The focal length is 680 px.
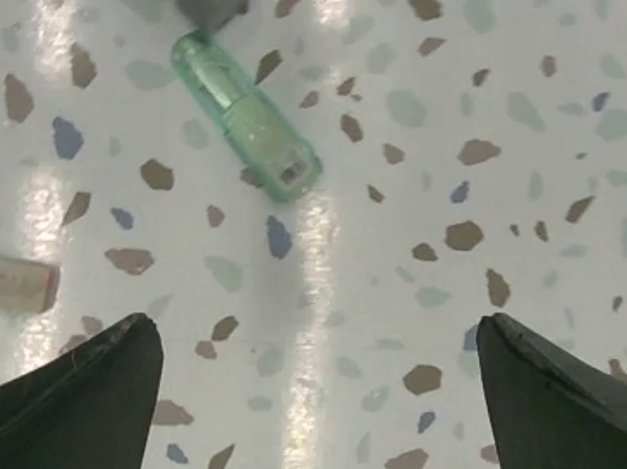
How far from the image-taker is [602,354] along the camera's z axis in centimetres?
33.5

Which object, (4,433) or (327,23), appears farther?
(327,23)

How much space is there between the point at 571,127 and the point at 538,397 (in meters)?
0.252

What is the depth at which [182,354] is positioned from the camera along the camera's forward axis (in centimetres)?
30.7

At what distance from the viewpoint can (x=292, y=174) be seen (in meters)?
0.298

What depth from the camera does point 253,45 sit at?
30.8 cm

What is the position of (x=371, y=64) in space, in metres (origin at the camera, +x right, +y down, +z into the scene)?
(0.027, -0.079, 0.316)

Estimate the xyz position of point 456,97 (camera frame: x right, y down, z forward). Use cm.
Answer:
(6.8, -6.5, 32.2)

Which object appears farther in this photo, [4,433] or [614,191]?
[614,191]

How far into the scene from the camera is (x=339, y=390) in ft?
1.041

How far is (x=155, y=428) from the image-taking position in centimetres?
30.6

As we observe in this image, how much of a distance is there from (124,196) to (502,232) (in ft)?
0.584

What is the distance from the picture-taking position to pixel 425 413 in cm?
32.3

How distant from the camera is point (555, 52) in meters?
0.328

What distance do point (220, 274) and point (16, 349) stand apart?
95 mm

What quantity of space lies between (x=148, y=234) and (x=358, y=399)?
4.87 inches

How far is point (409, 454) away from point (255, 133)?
0.168 metres

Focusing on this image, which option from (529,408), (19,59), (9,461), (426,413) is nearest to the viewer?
(9,461)

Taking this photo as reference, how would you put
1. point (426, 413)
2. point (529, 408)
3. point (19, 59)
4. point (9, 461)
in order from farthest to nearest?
point (426, 413) > point (19, 59) > point (529, 408) > point (9, 461)

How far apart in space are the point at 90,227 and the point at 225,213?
0.197ft

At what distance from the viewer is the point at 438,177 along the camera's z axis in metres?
0.322

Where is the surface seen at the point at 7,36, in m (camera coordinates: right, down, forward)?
(-0.132, -0.085, 0.294)

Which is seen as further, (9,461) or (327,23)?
(327,23)
